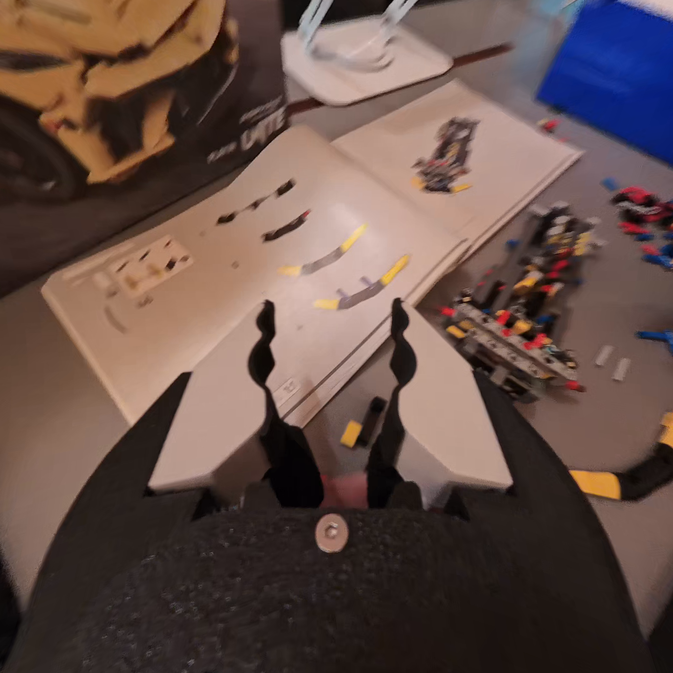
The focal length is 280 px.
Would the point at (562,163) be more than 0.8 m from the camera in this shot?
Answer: nope
